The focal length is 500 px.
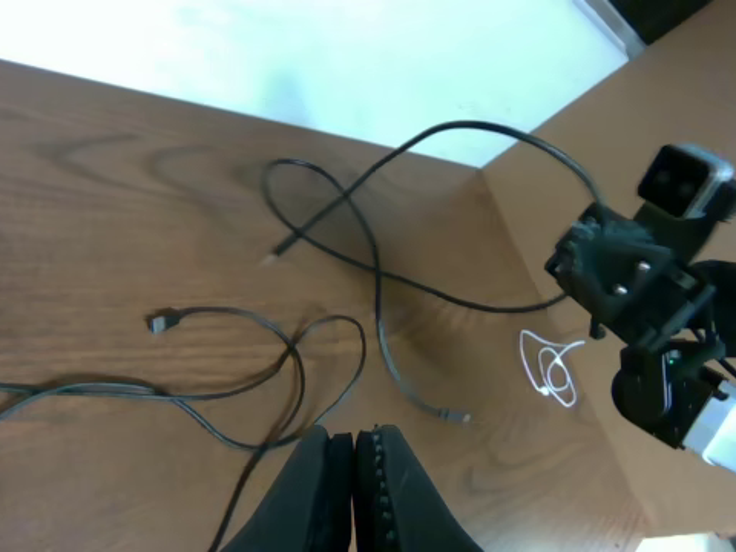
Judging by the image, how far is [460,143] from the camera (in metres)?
1.003

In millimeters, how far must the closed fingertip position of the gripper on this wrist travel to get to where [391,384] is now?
549

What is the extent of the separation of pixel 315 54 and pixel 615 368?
795 millimetres

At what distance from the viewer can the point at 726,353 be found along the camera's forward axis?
1.246ft

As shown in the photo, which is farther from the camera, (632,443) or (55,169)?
(632,443)

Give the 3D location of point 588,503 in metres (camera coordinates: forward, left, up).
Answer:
(0.835, -0.367, -0.380)

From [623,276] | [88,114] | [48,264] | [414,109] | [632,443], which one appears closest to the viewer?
[623,276]

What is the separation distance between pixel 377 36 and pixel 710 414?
0.536 metres

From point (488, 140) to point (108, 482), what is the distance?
0.911 metres

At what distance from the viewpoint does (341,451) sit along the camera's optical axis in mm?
84

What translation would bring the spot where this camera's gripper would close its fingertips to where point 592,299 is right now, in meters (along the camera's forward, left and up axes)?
(0.242, -0.154, 0.018)

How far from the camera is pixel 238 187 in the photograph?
60.0 centimetres

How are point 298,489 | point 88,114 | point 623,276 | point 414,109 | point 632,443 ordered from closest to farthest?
point 298,489
point 623,276
point 88,114
point 414,109
point 632,443

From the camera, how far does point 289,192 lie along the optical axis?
0.662 meters

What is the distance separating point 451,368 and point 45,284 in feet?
1.740

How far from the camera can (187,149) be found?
0.571 meters

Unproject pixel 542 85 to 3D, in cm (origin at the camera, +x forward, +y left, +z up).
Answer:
(89.4, -31.0, 34.1)

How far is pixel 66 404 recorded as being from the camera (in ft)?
1.228

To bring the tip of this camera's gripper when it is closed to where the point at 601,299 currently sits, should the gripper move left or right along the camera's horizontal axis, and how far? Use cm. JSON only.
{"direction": "right", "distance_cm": 16.0}

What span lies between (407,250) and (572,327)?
452 mm

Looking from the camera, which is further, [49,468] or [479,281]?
[479,281]

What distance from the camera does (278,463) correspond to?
0.476 meters

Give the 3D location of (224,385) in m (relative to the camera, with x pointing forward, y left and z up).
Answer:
(0.473, 0.137, -0.105)

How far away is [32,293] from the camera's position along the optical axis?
0.392 metres

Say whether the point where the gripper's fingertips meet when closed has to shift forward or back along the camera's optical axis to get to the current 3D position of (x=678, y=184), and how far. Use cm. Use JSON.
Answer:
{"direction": "forward", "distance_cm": 24.5}

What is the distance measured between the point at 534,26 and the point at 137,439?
0.735 meters

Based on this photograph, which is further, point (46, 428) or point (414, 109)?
point (414, 109)
